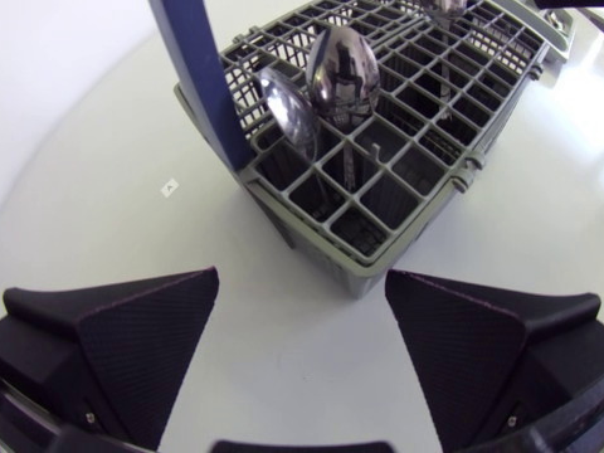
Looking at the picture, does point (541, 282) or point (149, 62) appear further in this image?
point (149, 62)

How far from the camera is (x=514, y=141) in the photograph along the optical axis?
0.715 ft

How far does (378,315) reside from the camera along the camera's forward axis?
0.192 metres

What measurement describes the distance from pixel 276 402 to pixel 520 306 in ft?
0.611

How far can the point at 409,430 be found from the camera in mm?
156

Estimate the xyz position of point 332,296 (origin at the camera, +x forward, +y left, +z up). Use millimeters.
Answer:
(202, -22, -51)

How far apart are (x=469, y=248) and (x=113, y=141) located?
42.0 centimetres

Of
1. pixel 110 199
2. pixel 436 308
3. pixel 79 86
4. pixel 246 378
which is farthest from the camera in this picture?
pixel 79 86

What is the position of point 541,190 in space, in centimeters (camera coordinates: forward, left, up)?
(19.6, -22.5, 2.8)

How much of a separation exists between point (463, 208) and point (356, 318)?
4.85 inches

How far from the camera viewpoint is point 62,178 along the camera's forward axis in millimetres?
311

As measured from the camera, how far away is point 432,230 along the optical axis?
0.206 metres

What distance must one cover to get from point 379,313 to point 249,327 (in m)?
0.095

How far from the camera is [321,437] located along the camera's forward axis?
0.542ft

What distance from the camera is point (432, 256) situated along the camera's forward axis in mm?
199

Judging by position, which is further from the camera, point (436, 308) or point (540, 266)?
point (540, 266)

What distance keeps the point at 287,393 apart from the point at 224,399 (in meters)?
0.050

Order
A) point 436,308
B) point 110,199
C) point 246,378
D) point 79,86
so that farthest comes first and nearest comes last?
point 79,86
point 110,199
point 246,378
point 436,308

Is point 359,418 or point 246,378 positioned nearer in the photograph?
point 359,418

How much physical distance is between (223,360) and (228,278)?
0.216ft

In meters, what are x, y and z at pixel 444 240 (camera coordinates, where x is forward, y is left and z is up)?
(0.201, -0.110, -0.013)

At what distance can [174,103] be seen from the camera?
12.21 inches

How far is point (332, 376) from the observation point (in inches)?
7.13
